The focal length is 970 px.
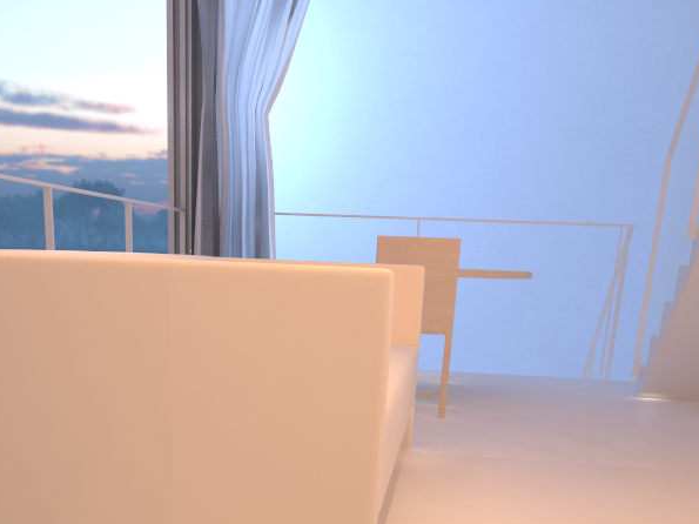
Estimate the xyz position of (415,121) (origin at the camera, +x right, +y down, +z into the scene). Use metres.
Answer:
(0.56, -1.13, 9.60)

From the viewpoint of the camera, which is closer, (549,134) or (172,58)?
(172,58)

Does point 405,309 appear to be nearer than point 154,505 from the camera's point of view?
No

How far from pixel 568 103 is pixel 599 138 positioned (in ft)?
1.30

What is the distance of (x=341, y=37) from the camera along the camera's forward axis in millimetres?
9668

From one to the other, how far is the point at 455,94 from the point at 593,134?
4.10 feet

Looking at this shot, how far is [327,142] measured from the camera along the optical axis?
31.8 ft

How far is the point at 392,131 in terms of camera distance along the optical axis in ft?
31.6

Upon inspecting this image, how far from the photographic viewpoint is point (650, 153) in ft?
30.8

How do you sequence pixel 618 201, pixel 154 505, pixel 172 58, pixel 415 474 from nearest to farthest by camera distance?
1. pixel 154 505
2. pixel 415 474
3. pixel 172 58
4. pixel 618 201

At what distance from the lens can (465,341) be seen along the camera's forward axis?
953 cm

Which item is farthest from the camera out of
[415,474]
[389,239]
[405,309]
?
[389,239]

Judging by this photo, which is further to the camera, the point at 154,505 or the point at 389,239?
the point at 389,239

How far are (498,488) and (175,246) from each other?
205 cm

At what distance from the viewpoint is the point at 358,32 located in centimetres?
965

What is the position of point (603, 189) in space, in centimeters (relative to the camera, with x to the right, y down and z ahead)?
(222, -55, 942)

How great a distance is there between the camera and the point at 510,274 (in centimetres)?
265

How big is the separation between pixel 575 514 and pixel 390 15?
27.8ft

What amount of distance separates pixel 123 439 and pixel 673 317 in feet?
6.59

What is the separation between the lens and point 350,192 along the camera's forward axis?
9.66 m

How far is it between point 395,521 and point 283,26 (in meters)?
2.33

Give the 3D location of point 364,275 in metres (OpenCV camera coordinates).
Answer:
(0.01, 0.02, 1.00)

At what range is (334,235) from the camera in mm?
9669
